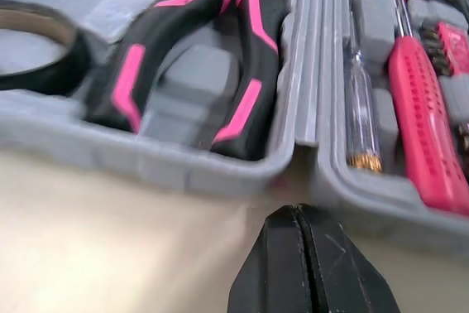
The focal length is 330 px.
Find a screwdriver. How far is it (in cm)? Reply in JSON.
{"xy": [434, 172], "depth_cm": 10.8}
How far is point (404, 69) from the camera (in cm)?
13.8
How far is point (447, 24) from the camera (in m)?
0.17
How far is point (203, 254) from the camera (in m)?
0.10
